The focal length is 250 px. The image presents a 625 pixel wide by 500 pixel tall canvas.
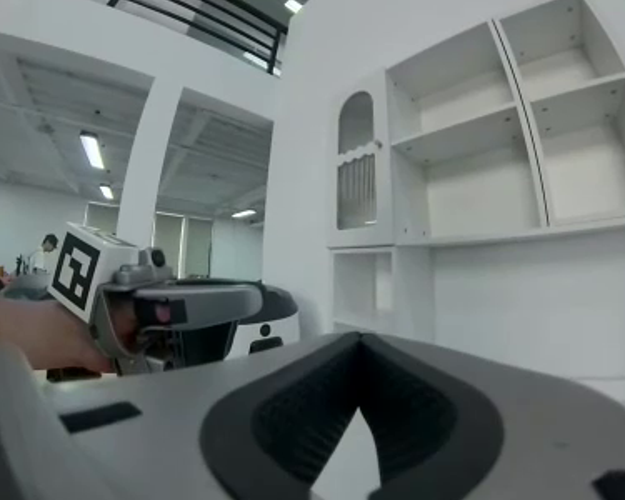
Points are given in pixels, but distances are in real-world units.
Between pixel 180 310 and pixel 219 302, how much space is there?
1.22 inches

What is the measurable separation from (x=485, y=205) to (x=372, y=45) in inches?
44.26

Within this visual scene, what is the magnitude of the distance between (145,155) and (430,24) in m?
1.811

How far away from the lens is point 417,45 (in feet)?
2.830

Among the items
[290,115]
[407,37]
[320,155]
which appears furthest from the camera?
[290,115]

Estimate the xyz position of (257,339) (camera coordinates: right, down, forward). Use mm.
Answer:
(-235, 377, 1065)

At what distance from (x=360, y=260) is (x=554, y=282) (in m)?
0.695

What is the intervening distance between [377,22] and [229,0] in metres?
1.746

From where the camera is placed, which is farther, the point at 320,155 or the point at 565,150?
the point at 320,155

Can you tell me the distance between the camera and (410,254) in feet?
2.491

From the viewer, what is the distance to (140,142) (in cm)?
140.7

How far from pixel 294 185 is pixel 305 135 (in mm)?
344

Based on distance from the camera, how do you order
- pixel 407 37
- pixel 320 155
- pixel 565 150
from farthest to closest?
pixel 320 155, pixel 407 37, pixel 565 150

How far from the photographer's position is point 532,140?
39.9cm

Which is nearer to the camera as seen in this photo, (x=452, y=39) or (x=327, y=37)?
(x=452, y=39)

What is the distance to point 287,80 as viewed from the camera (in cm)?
188.4

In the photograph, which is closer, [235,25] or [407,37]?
[407,37]

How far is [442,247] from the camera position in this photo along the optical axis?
0.826 meters

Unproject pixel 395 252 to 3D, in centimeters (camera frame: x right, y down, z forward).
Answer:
(24.3, 1.1, 71.1)

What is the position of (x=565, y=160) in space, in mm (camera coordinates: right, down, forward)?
(741, -237, 477)

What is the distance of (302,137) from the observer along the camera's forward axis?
1.584 m

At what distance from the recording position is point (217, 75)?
1666 mm

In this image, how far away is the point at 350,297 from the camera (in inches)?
38.53
